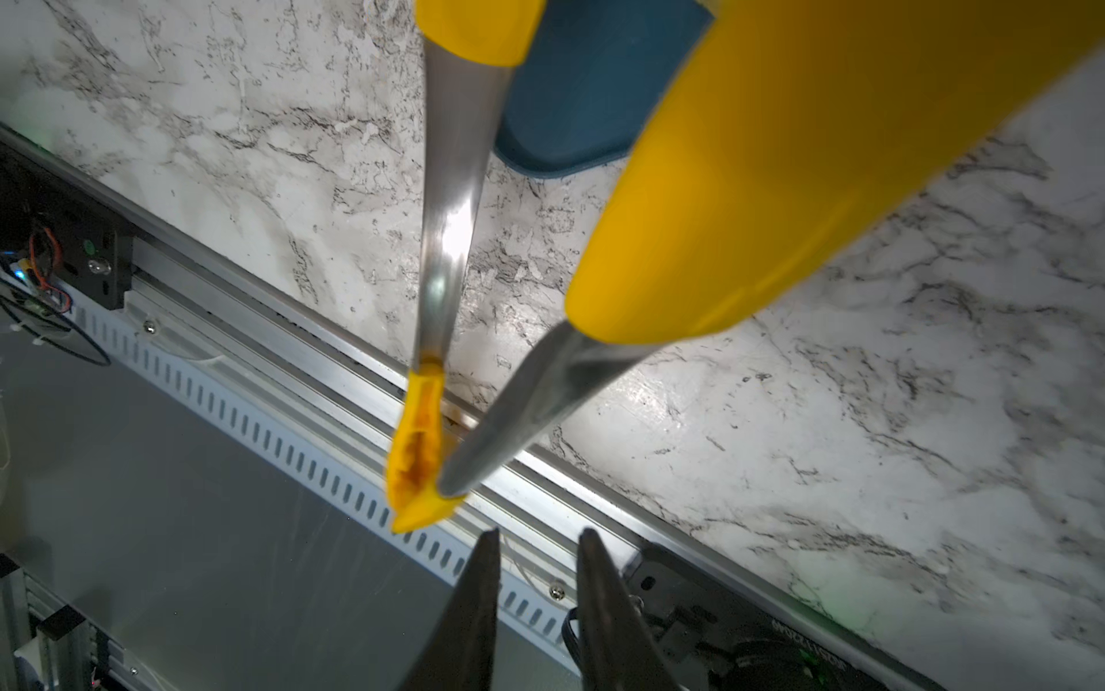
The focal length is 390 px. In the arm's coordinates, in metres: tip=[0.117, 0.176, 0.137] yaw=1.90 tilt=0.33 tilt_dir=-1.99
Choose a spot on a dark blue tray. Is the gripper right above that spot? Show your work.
Dark blue tray: at (608, 51)
Where the gripper would land: (598, 376)
Offset right in the image ~ -0.001 m
Offset up in the image ~ 0.146 m
Image right, in the arm's axes = (cos(yaw), sin(yaw)) = (cos(1.90), sin(1.90)) = (-0.323, 0.946)
Image up, in the arm's axes = (-sin(yaw), cos(yaw)) = (-0.946, -0.323)
Move = offset right * image right + offset up * image up = -0.001 * (-0.323, 0.946) + 0.146 * (-0.946, -0.323) = (-0.138, -0.048) m
New position = tip + move = (0.117, 0.176) + (-0.138, -0.048) = (-0.021, 0.128) m
Distance to move = sqrt((-0.138)**2 + (-0.048)**2) = 0.146 m
Lined up (within 0.02 m)? 0.146 >= 0.02, so no
